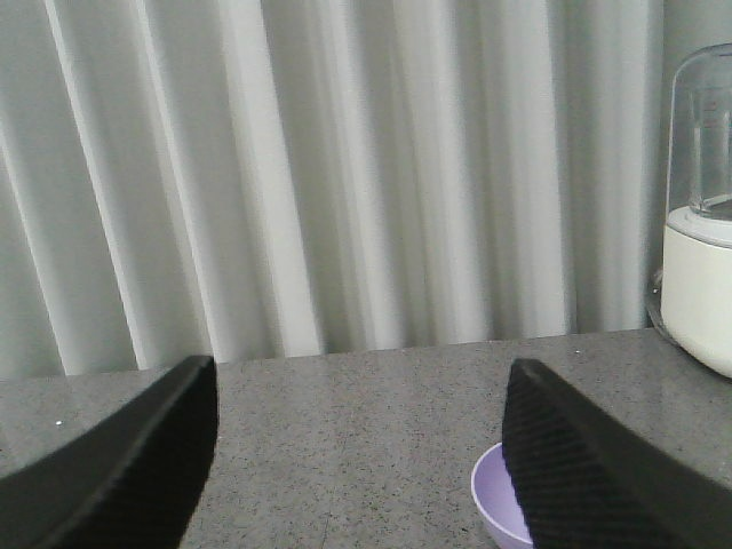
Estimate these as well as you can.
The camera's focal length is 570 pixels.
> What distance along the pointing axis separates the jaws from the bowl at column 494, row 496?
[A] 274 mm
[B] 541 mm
A
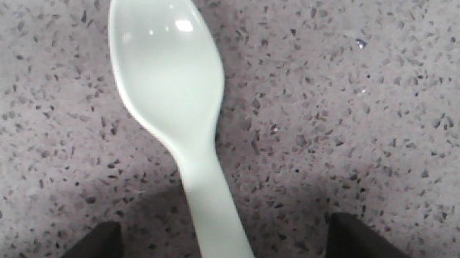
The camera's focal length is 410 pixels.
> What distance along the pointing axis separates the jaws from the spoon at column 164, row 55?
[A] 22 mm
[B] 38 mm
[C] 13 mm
B
